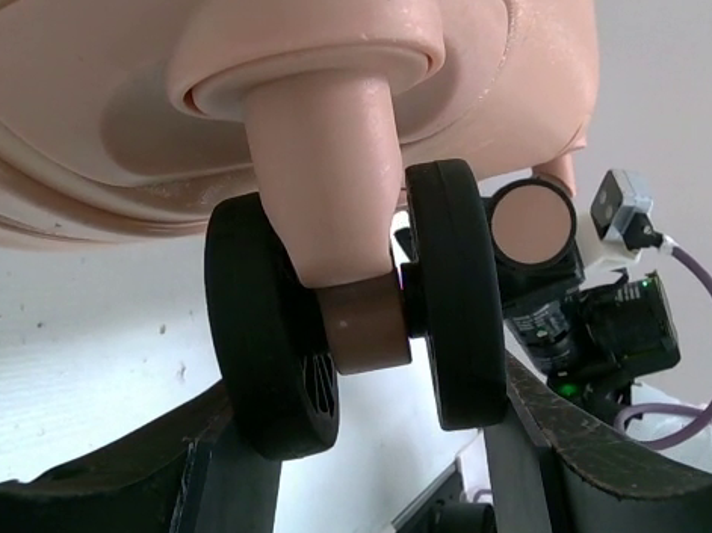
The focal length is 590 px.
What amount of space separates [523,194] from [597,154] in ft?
1.964

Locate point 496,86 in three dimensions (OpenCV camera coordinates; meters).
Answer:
(0.033, -0.042, 0.136)

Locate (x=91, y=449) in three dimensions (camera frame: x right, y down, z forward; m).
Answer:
(-0.039, 0.027, 0.089)

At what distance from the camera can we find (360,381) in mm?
535

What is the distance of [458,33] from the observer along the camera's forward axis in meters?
0.111

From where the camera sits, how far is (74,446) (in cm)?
8.7

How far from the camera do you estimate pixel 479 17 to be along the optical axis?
4.41 inches

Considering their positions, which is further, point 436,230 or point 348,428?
point 348,428

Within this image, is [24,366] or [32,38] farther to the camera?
[24,366]

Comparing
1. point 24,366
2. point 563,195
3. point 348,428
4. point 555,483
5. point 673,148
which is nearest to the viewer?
point 555,483

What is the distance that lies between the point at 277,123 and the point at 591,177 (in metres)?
0.860

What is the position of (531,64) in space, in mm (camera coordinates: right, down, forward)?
(41, -47, 135)

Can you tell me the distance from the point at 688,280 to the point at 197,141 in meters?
0.863

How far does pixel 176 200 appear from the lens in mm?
154

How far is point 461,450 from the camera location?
747 mm

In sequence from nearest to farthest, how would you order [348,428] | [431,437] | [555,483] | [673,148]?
[555,483] → [348,428] → [431,437] → [673,148]

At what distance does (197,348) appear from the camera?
1.164 feet

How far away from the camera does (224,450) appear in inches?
4.17

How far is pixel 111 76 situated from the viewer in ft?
0.348

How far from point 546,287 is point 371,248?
0.289m

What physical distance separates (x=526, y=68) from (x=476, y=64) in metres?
0.019

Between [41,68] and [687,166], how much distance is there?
2.905 feet

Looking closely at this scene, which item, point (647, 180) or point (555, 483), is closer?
point (555, 483)
